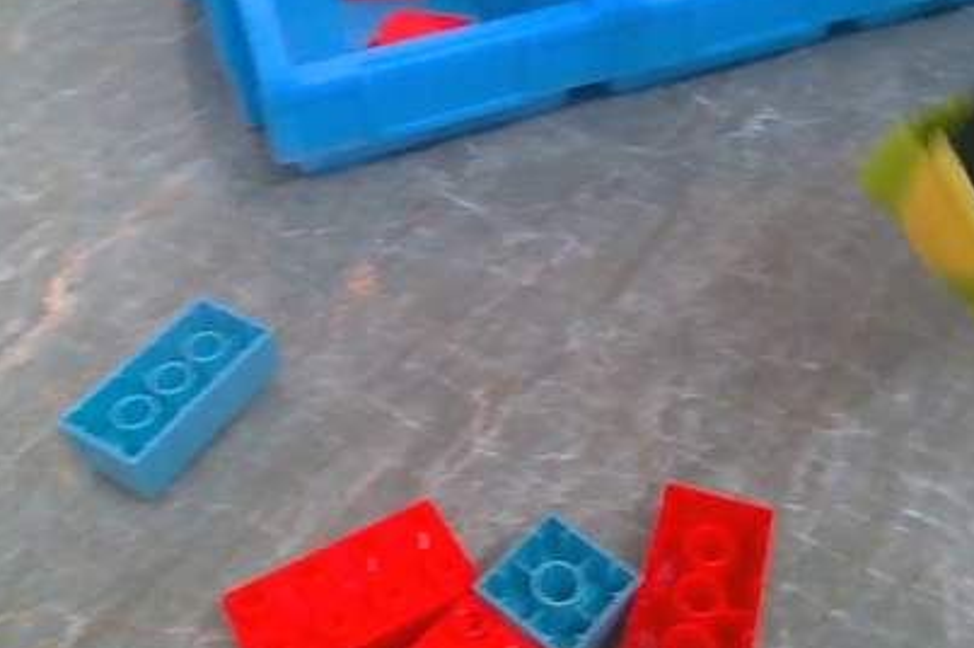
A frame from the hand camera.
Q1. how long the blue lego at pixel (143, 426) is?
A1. Roughly 6.6 cm

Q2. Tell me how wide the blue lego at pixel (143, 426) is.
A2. Roughly 3.6 cm

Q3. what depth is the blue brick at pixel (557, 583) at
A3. Roughly 25.7 cm

